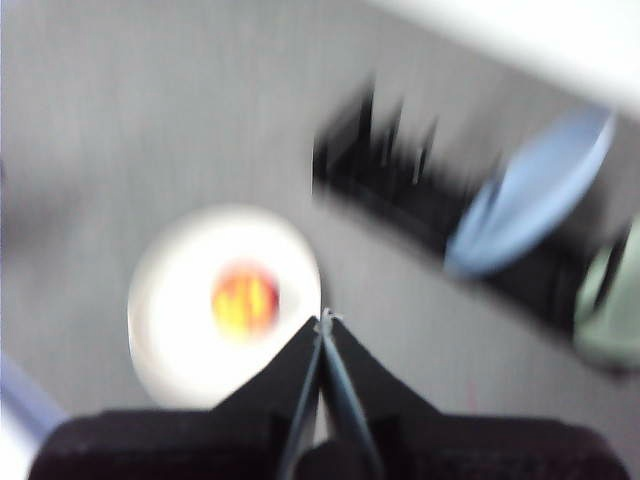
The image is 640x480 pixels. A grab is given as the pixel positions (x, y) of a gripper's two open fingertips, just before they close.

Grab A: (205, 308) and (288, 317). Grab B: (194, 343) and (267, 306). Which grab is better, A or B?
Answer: A

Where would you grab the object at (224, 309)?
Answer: [[204, 323], [288, 297]]

